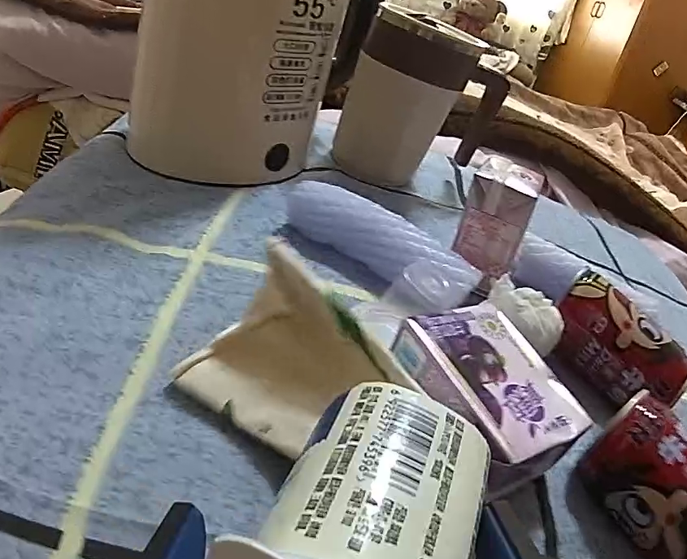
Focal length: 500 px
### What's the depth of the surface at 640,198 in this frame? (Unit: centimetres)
Roughly 68 cm.

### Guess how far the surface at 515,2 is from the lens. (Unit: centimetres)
About 235 cm.

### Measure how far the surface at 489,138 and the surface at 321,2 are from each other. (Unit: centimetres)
About 46 cm apart.

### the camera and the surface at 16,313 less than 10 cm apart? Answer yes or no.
no

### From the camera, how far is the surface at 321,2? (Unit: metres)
I'd say 0.28 m.

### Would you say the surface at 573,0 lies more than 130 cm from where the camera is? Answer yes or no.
yes

